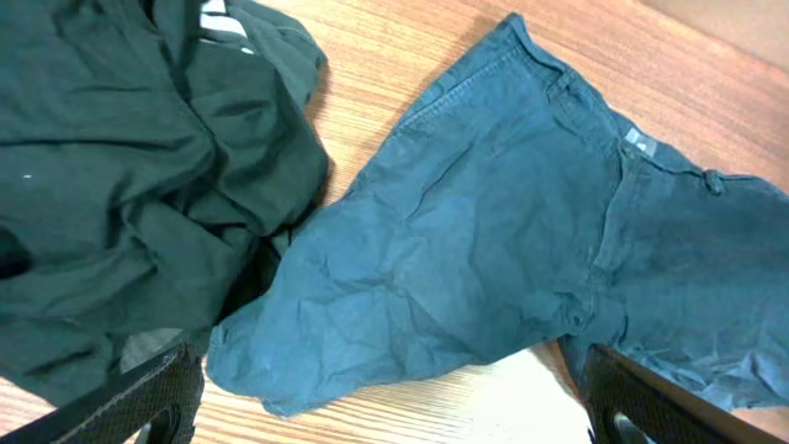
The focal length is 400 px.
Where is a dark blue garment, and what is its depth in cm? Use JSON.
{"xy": [527, 227], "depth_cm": 38.1}
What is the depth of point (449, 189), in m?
0.36
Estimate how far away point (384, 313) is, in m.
0.32
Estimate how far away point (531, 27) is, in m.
0.44
